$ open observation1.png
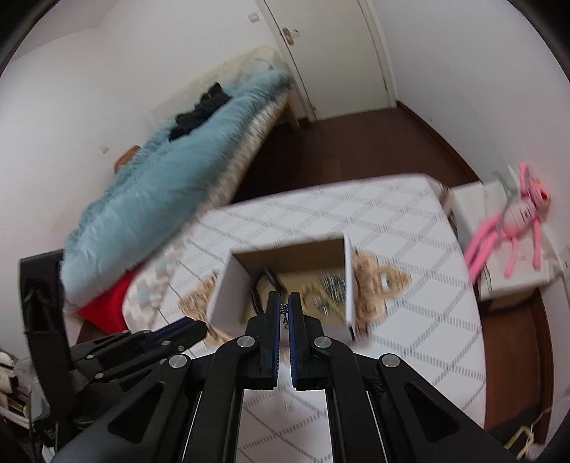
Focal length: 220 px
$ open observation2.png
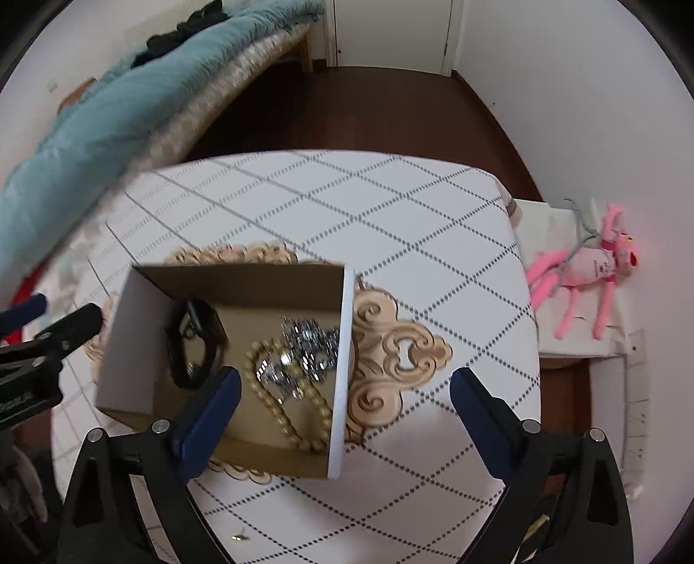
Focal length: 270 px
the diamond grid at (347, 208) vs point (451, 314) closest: point (451, 314)
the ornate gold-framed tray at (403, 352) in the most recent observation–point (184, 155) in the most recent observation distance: 60 centimetres
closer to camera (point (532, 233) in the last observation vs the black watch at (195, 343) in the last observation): the black watch at (195, 343) in the last observation
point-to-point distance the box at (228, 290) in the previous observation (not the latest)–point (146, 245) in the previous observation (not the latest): 31 centimetres
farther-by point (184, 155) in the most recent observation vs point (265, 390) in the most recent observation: 27 centimetres
